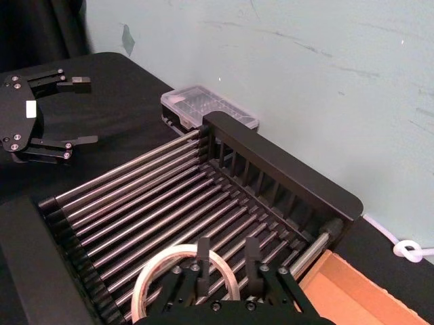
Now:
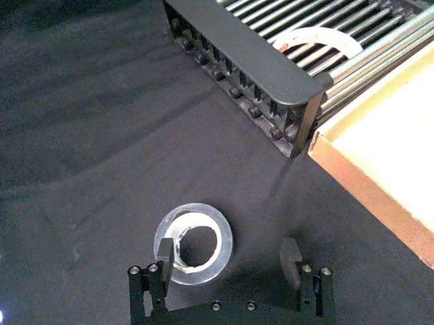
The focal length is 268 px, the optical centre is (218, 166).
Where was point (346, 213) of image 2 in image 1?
out of view
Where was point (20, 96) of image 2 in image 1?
out of view
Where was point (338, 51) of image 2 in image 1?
[219, 276]
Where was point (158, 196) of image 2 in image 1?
out of view
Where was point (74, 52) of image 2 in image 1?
out of view
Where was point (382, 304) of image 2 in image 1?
out of view
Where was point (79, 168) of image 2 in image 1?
out of view
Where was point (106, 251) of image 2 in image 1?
out of view
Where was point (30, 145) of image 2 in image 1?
out of view
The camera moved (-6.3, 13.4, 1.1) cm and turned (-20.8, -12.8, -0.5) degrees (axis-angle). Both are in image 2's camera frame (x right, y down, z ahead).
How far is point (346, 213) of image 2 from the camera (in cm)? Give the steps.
Match in image 1: out of view, so can't triangulate
Estimated depth ≈ 21.4 cm
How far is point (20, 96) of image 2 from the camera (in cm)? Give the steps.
Match in image 1: out of view, so can't triangulate
Estimated depth ≈ 32.6 cm
